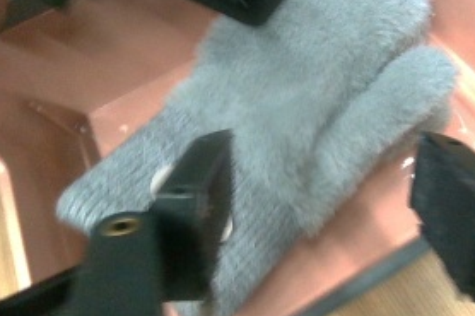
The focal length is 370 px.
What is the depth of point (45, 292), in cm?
6.2
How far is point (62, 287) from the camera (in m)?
0.063
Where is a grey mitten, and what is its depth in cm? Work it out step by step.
Position in the image: (323, 84)
Edges: (198, 52), (351, 193)
Apparent size = sqrt((351 - 198)^2 + (193 - 52)^2) = 208 px
True size ≈ 9.7 cm
Depth = focal length * true size / apparent size = 370 * 9.7 / 208 = 17.3 cm
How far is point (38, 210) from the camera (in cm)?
18.1
